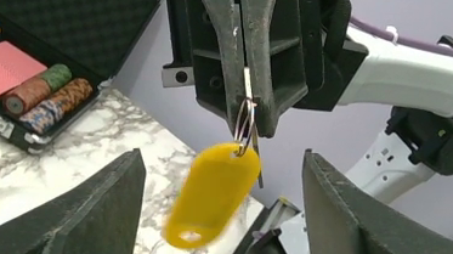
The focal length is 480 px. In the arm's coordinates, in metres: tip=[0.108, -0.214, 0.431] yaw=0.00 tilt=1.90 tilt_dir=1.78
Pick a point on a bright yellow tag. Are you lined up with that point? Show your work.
Bright yellow tag: pixel (209, 197)
Where the gripper would land if it went straight down: (222, 165)
Offset right in the image ≈ 0.001 m
Offset up in the image ≈ -0.006 m
Image right, in the arm's axes = (cos(yaw), sin(yaw)) = (cos(0.00), sin(0.00)) = (1.000, 0.000)
Image up, in the arm's axes = (-sin(yaw), cos(yaw)) = (0.000, 1.000)
Move = offset right × image right + offset up × image up = 0.001 × (1.000, 0.000) + (-0.006) × (0.000, 1.000) = (0.001, -0.006) m
Goal = tip + move = (0.108, -0.214) + (0.001, -0.006) = (0.109, -0.220) m
Distance to move = √(0.001² + (-0.006)²) = 0.006 m
Lined up (within 0.02 m)? 0.006 < 0.02, so yes
